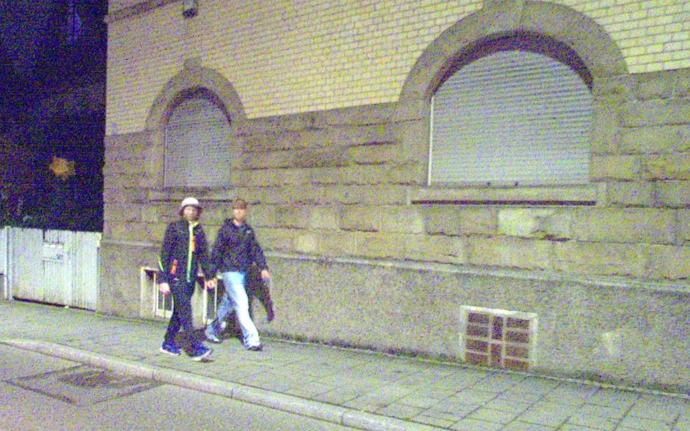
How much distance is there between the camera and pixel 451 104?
22.7 ft

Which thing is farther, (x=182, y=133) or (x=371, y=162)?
(x=182, y=133)

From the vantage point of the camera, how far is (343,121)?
7.44 metres

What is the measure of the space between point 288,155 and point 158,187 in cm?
276

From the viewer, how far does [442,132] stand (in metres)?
6.97

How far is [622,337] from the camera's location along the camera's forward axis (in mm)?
5661

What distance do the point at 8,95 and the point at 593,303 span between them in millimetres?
41200

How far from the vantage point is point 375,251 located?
7155mm

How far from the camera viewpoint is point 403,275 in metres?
6.88

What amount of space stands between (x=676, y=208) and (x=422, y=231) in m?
2.34

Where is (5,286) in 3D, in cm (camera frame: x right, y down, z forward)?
(-720, 146, 1216)

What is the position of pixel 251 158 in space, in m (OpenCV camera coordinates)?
(-1.29, -0.75, 8.25)

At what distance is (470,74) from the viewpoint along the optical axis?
22.5ft

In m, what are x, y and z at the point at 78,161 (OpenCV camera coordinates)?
(-10.56, -2.08, 23.13)

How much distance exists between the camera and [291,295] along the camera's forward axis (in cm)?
778

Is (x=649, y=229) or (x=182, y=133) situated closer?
(x=649, y=229)

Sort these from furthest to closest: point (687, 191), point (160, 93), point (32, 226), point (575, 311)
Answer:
1. point (32, 226)
2. point (160, 93)
3. point (575, 311)
4. point (687, 191)

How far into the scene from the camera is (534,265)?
616 centimetres

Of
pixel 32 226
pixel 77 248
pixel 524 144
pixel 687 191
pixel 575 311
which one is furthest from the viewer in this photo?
pixel 32 226

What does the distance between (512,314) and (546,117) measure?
193cm

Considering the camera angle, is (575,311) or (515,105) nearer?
(575,311)

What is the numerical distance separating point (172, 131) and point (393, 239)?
445cm

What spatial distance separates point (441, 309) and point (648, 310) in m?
1.90
